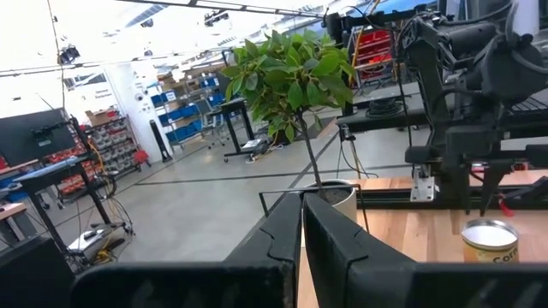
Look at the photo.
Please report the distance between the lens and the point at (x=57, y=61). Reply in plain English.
The camera is 14.4 ft from the point at (x=57, y=61).
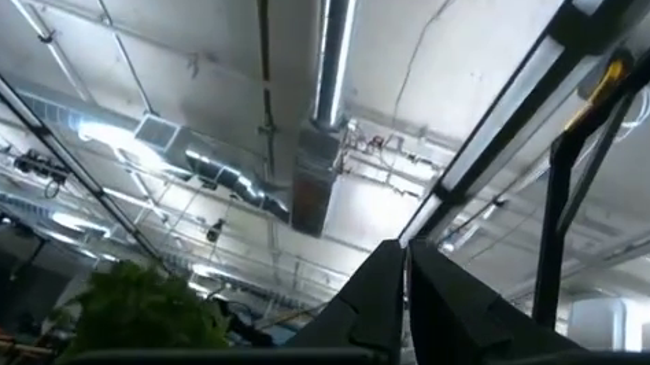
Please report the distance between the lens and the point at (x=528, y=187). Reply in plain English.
The camera is 5.3 ft from the point at (x=528, y=187).
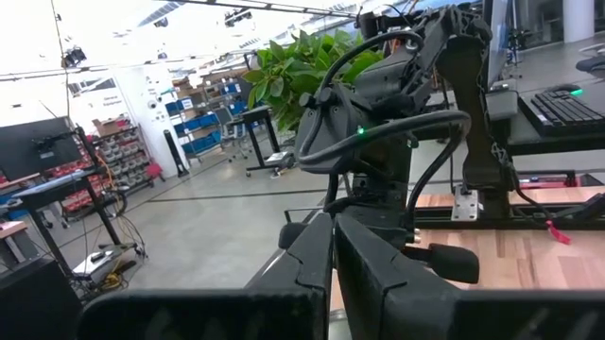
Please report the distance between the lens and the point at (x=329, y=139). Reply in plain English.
The camera is 0.8 ft from the point at (x=329, y=139).
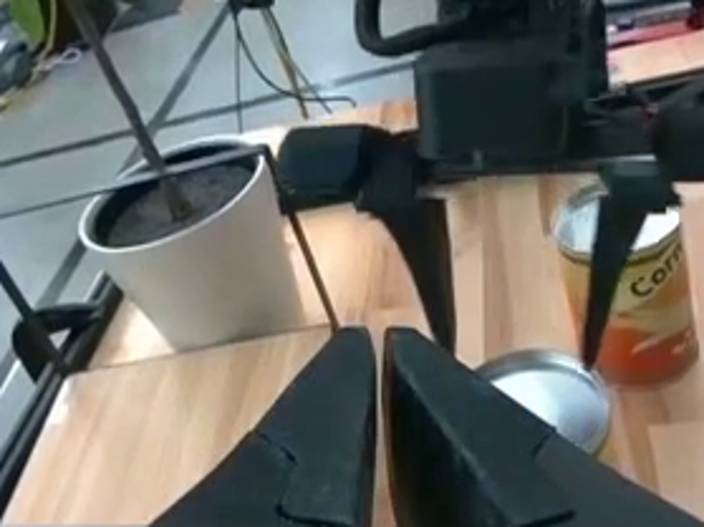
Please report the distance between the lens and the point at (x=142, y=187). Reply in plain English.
The camera is 1.9 ft from the point at (x=142, y=187).
